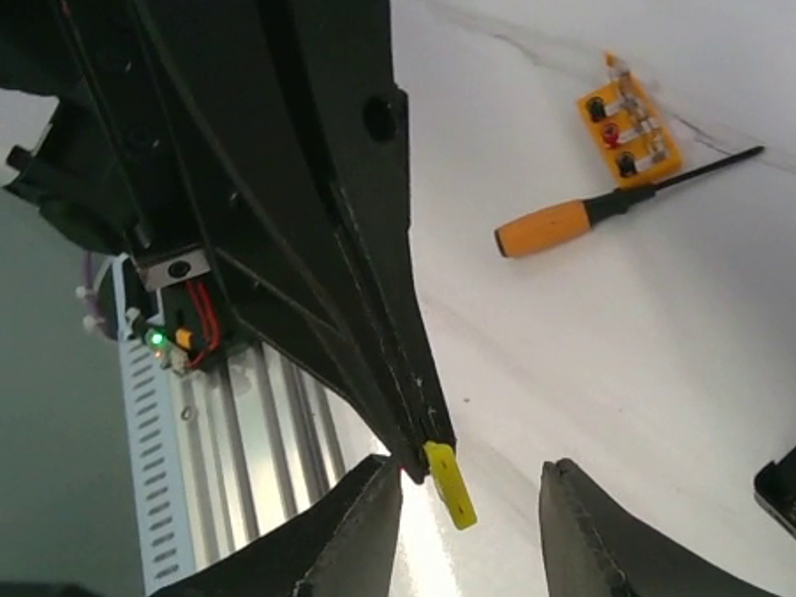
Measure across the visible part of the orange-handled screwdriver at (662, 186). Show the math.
Real size ~ 15.8 cm
Edges: (499, 245), (763, 151)
Size in pixels = sqrt((763 - 499)**2 + (245 - 151)**2) = 280 px
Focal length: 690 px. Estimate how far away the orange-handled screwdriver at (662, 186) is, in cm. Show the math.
Depth = focal length * real size / size in pixels = 690 * 15.8 / 280 = 38.9 cm
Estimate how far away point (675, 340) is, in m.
0.37
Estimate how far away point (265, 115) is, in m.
0.14
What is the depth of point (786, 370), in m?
0.34
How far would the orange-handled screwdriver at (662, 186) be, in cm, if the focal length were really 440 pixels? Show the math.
Depth = focal length * real size / size in pixels = 440 * 15.8 / 280 = 24.8 cm
